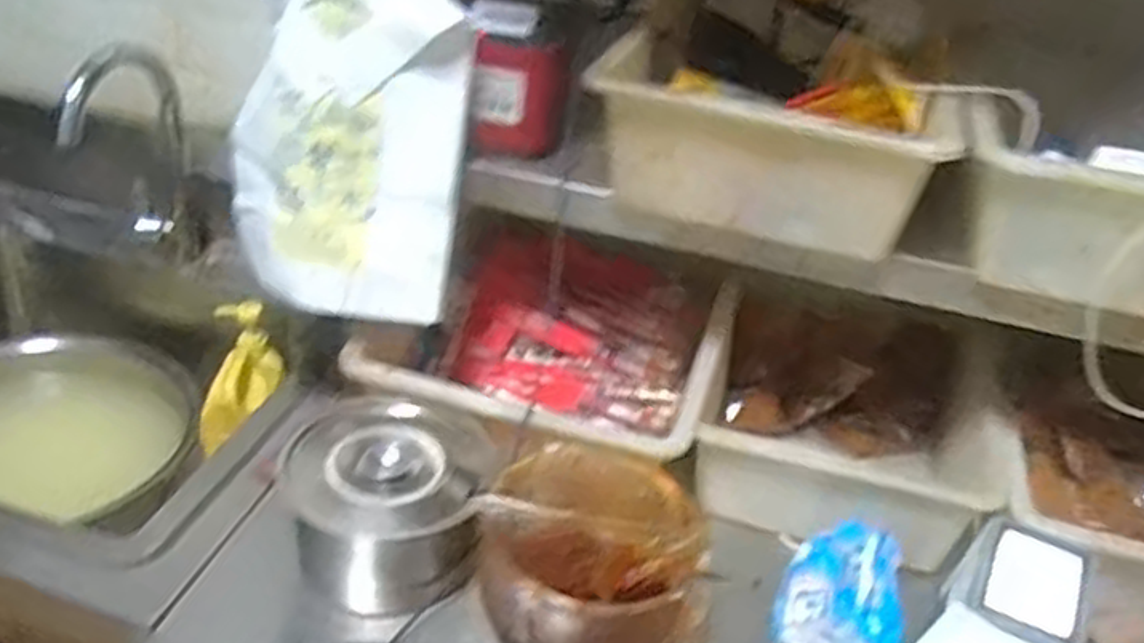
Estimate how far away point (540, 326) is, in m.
0.988
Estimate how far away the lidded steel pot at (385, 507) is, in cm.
85.8
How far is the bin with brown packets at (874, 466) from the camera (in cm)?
102.6
